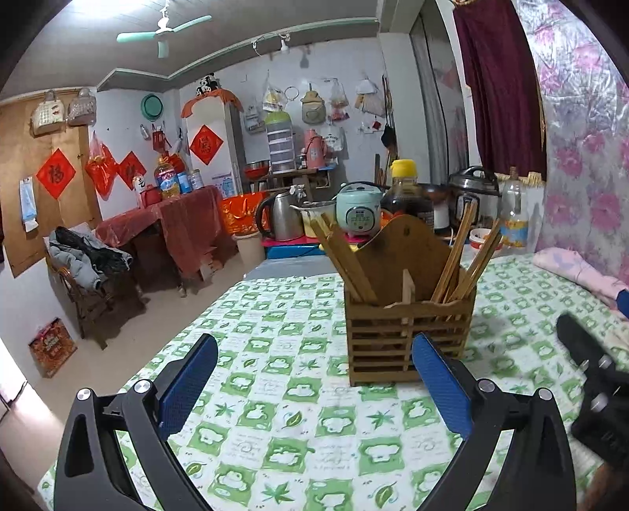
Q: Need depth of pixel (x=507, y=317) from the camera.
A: ~33.3 cm.
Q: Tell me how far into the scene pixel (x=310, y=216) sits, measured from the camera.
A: ~102.4 cm.
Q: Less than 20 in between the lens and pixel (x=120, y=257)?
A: Nope.
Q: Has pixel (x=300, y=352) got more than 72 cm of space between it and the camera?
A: Nope.
